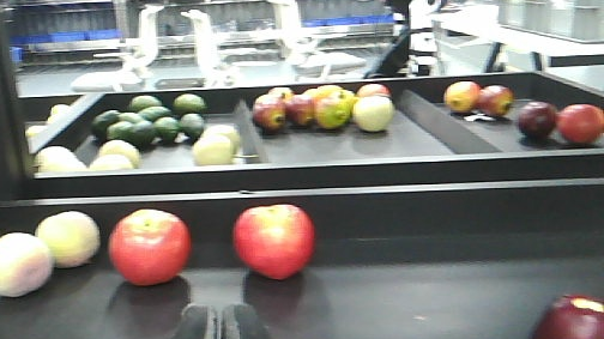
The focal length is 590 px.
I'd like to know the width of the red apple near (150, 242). It's about 3.8 in across.
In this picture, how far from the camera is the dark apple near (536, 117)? It's roughly 45.9 in from the lens.
